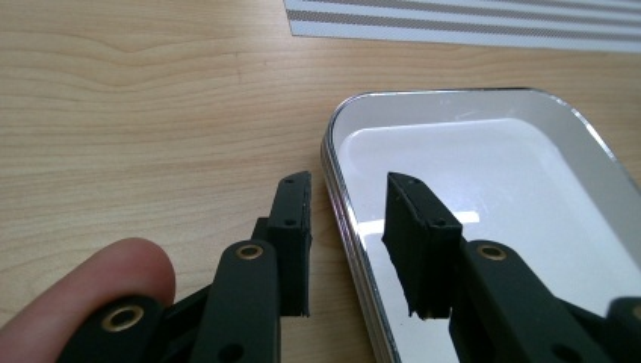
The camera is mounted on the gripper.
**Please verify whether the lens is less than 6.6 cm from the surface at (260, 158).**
No

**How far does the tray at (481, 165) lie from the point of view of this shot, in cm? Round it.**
18 cm

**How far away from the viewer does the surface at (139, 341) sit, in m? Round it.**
0.05 m

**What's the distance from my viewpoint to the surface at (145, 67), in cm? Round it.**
17 cm

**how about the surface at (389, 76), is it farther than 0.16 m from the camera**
Yes

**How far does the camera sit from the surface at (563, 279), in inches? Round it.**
6 in

